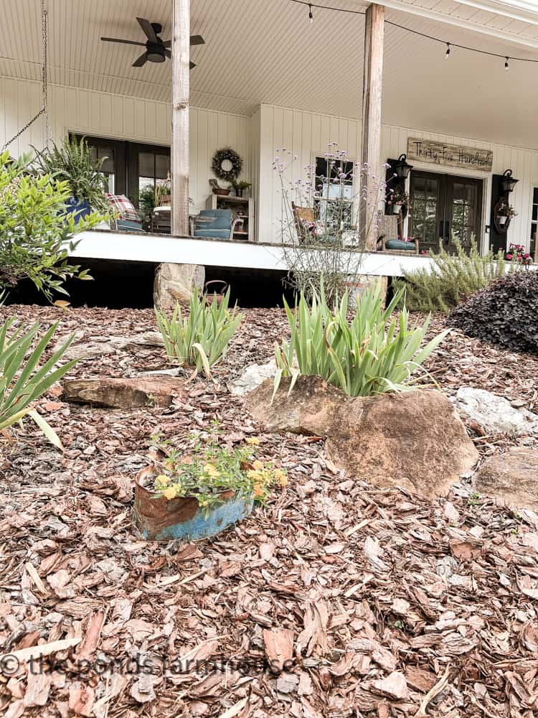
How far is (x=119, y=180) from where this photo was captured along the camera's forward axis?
28.3 feet

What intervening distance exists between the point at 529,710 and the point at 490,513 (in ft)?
2.63

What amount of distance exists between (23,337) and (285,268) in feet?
11.4

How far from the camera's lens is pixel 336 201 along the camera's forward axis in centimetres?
494

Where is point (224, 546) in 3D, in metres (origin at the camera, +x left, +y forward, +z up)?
(0.14, 1.76, -0.60)

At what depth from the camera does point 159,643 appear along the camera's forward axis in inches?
55.8

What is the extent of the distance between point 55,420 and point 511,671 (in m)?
1.94

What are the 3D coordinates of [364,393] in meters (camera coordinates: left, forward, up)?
(-0.45, 2.57, -0.16)

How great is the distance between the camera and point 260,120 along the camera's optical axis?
28.4 ft

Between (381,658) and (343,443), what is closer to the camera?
(381,658)

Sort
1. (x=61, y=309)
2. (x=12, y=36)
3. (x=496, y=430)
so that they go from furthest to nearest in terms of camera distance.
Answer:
1. (x=12, y=36)
2. (x=61, y=309)
3. (x=496, y=430)

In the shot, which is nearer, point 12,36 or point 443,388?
point 443,388

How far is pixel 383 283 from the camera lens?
5117mm

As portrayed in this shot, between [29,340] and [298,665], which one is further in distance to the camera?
[29,340]

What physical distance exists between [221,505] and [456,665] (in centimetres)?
79

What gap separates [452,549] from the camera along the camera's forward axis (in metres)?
1.86

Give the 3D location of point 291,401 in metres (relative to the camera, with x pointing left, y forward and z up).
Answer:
(-0.10, 2.54, -0.19)

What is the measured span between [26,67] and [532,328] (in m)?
7.37

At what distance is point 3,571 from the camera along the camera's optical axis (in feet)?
5.19

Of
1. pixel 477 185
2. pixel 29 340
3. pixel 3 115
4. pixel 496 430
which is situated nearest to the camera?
pixel 29 340

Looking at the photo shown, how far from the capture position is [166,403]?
2.65 m

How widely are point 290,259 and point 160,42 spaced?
3.26 m

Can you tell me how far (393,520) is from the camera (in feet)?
6.55
